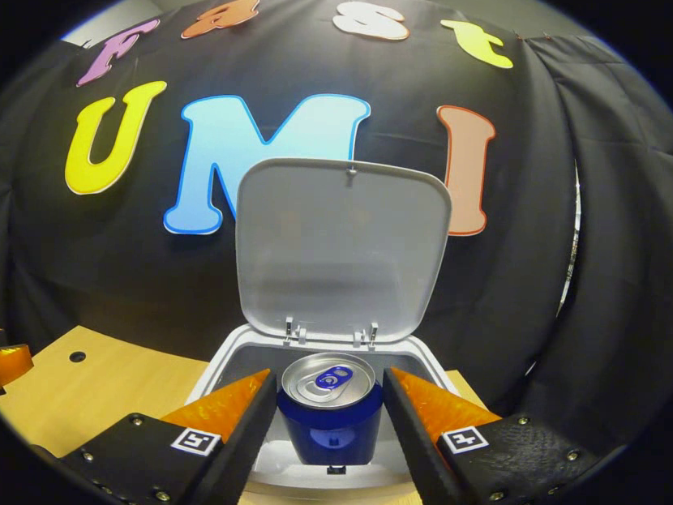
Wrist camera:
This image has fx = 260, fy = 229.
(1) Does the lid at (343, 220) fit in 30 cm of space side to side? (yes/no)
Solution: Yes
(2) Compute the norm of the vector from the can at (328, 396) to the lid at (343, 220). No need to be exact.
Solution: Roughly 15 cm
